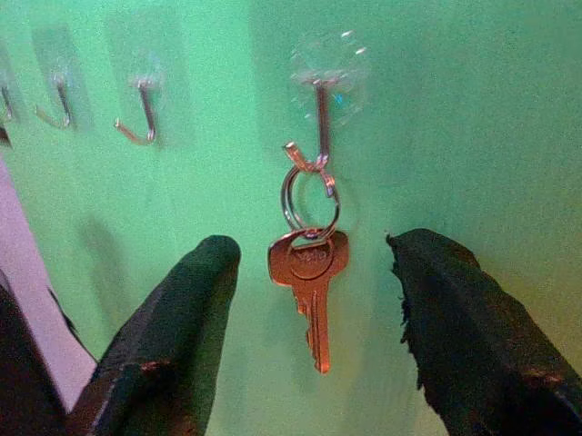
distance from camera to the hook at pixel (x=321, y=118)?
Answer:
10.6 centimetres
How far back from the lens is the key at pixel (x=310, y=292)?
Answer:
12.4 centimetres
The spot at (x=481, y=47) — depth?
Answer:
7.6 centimetres
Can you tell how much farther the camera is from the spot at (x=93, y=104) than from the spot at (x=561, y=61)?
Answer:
12.1 centimetres
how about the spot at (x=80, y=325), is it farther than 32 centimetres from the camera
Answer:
yes
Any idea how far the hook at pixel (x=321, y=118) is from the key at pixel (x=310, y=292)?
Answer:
5.7 centimetres
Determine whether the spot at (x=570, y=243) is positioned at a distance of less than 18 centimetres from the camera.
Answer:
yes
